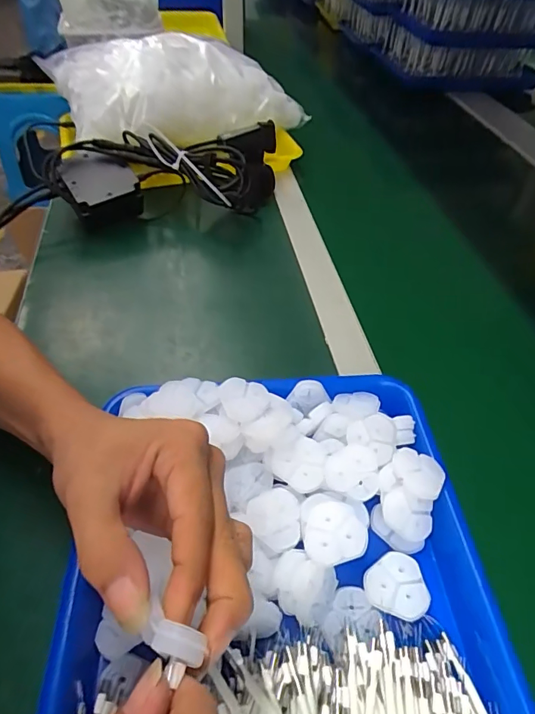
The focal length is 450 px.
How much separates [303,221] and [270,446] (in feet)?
1.244

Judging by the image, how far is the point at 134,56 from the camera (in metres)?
0.644

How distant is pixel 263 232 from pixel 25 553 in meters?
0.422

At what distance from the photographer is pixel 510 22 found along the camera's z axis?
2.834ft

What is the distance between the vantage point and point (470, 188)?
1.109m

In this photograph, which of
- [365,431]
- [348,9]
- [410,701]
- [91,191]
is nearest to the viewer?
[410,701]

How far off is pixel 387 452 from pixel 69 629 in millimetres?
224

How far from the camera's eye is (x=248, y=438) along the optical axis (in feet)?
1.033

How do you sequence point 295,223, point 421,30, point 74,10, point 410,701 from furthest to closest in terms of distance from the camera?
point 421,30 > point 74,10 > point 295,223 > point 410,701

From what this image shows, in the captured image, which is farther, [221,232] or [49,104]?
[49,104]

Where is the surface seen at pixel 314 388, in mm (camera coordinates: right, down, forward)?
(37, 25, 360)

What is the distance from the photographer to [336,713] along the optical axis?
22.0 cm

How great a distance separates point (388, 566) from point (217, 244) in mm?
410

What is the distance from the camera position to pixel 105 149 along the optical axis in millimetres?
545

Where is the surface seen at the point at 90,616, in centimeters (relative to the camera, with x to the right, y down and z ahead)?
(-10.4, 15.2, 26.7)

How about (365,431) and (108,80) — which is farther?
(108,80)

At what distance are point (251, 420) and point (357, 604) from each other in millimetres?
132

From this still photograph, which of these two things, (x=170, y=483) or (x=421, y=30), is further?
(x=421, y=30)

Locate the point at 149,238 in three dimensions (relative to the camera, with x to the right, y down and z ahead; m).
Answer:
(-0.150, -0.151, 0.580)

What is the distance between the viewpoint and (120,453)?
218mm

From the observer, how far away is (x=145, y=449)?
0.215 metres

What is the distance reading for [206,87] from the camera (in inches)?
25.72

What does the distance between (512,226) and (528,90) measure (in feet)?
1.066
